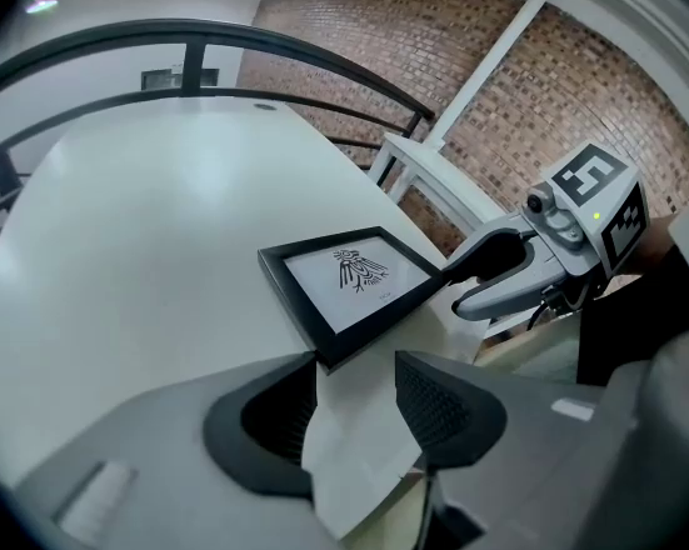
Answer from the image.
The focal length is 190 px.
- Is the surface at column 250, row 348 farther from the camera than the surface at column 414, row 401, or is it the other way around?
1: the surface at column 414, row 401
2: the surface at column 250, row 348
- 2: the surface at column 250, row 348
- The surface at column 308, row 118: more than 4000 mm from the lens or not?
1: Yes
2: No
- 2: No
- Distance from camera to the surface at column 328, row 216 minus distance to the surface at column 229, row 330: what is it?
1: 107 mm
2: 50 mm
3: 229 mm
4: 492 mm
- 1: 107 mm
